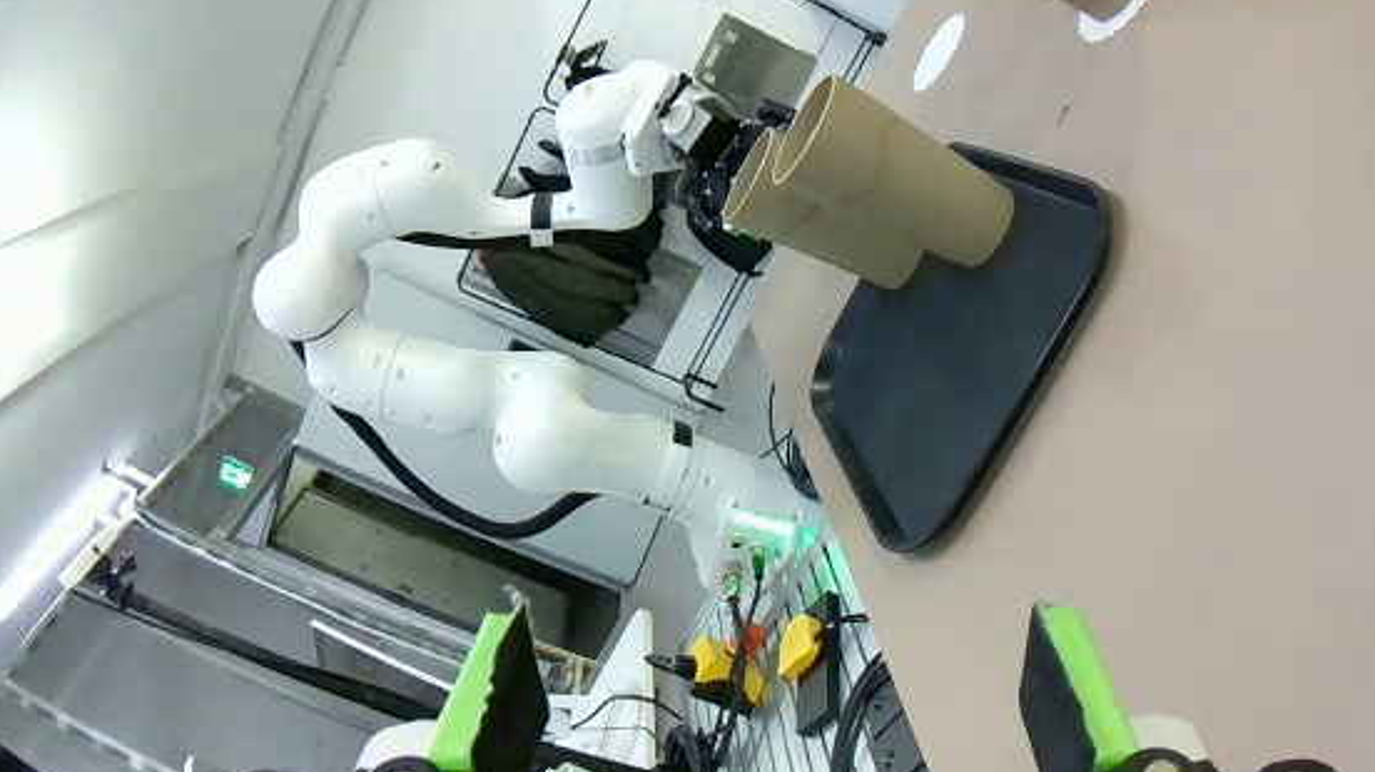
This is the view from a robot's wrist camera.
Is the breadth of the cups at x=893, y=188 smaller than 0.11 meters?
Yes.

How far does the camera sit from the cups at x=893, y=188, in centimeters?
58.5 centimeters.

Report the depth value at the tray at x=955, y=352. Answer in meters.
0.616 meters.

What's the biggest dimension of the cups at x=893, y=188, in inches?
6.7 inches.

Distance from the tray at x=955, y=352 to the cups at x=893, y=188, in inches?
4.8 inches.

